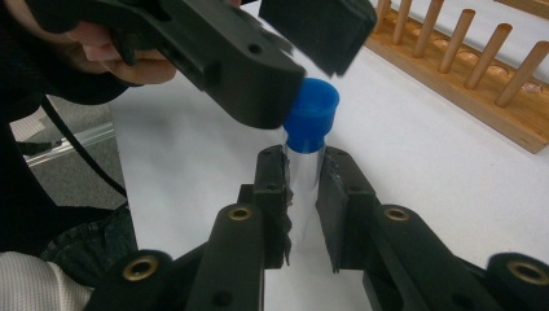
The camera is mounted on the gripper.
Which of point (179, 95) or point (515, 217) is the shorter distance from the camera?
Comparing point (179, 95) with point (515, 217), the nearer to the camera is point (515, 217).
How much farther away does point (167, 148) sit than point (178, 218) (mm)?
The depth of point (167, 148) minus the depth of point (178, 218) comes out to 45 mm.
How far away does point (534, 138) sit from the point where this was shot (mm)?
Seen from the camera, point (534, 138) lies at a depth of 219 mm.
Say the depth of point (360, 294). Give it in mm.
The distance between the camera and point (360, 294) comes out to 174 mm.
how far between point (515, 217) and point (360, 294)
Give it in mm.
The actual distance between point (515, 217) and point (360, 294) is close to 125 mm.
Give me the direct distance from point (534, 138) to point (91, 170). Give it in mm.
As the crow flies, point (534, 138) to point (91, 170) is 1275 mm.
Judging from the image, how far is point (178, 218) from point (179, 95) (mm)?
distance from point (178, 218) to point (179, 95) is roughly 148 mm
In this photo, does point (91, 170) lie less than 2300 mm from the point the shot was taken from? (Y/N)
Y
